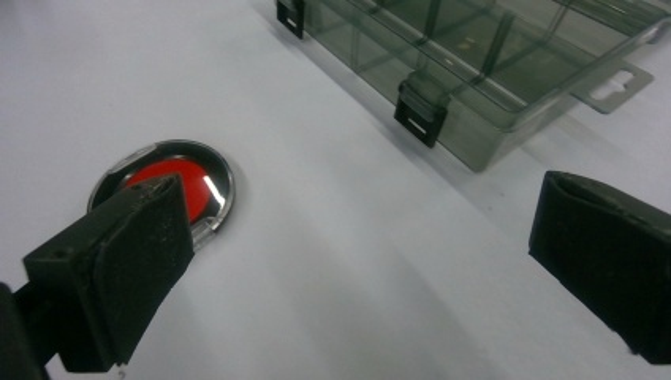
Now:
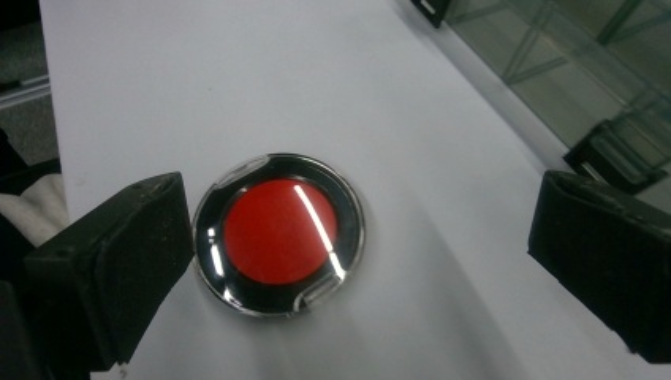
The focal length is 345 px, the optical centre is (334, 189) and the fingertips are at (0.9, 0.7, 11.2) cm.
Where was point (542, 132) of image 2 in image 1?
[383, 103]
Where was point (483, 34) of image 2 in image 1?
[339, 39]
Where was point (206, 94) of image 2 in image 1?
[106, 107]
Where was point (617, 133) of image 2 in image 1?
[412, 87]
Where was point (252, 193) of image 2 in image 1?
[143, 173]
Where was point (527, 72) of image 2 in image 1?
[373, 62]
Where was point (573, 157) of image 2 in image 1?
[398, 114]
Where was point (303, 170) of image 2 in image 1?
[185, 150]
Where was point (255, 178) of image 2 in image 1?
[144, 160]
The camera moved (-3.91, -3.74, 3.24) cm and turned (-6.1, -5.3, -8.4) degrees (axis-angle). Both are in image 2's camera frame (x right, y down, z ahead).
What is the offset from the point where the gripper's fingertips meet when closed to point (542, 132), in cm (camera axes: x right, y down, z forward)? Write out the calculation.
In image 1: (383, 103)
Lens distortion: small
With the camera's turn undone = (383, 103) rotated by (6.1, 5.3, 8.4) degrees = (434, 72)
Shift in x = 434 - 542 = -108 px
Pixels from centre = 434 - 334 = 100 px
Depth = (focal length * move right - pixels from centre * move ahead) / shift = (345 * (-3.91) - 100 * 3.24) / (-108) = (-1348.95 - 324) / (-108) = -1672.95 / (-108) = 15.5 cm
Right of the camera = (x - centre x) * depth / focal length = (542 - 334) * 15.5 / 345 = 9.3 cm
Down from the camera = (y - centre y) * depth / focal length = (132 - 189) * 15.5 / 345 = -2.6 cm
Offset = (right, down, depth) - fingertips = (9.3, -2.6, 15.5) - (0.9, 0.7, 11.2) = (8.4, -3.3, 4.3) cm
Between the fingers? no
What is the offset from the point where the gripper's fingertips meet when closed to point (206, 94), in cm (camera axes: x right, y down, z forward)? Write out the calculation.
In image 1: (106, 107)
Lens distortion: small
With the camera's turn undone = (106, 107) rotated by (6.1, 5.3, 8.4) degrees = (159, 43)
Shift in y = 43 - 94 = -51 px
Pixels from centre = 43 - 189 = -146 px
Depth = (focal length * move down - pixels from centre * move ahead) / shift = (345 * (-3.74) - (-146) * 3.24) / (-51) = (-1290.3 - (-473.04)) / (-51) = -817.26 / (-51) = 16.0 cm
Right of the camera = (x - centre x) * depth / focal length = (206 - 334) * 16.0 / 345 = -5.9 cm
Down from the camera = (y - centre y) * depth / focal length = (94 - 189) * 16.0 / 345 = -4.4 cm
Offset = (right, down, depth) - fingertips = (-5.9, -4.4, 16.0) - (0.9, 0.7, 11.2) = (-6.8, -5.1, 4.8) cm
Between the fingers? no
